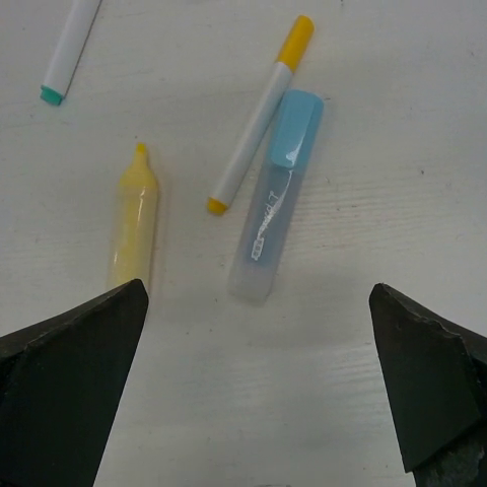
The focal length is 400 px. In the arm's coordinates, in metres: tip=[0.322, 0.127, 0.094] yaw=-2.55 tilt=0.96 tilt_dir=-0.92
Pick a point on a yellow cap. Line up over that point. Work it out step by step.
Yellow cap: at (290, 55)
Going straight down, the gripper lands at: (274, 288)
Gap right in the picture ≈ 0.009 m
Gap up in the picture ≈ 0.132 m
Picture right, in the arm's axes = (cos(yaw), sin(yaw)) = (cos(-2.55), sin(-2.55)) = (-0.830, -0.558)
Picture up, in the arm's axes = (-sin(yaw), cos(yaw)) = (0.558, -0.830)
Move = gap right × picture right + gap up × picture up = 0.009 × (-0.830, -0.558) + 0.132 × (0.558, -0.830) = (0.066, -0.115) m
New position = tip + move = (0.322, 0.127) + (0.066, -0.115) = (0.388, 0.012) m
Length of the move = √(0.066² + (-0.115)²) = 0.133 m
Already lined up (within 0.02 m)? 0.133 ≥ 0.02, so no
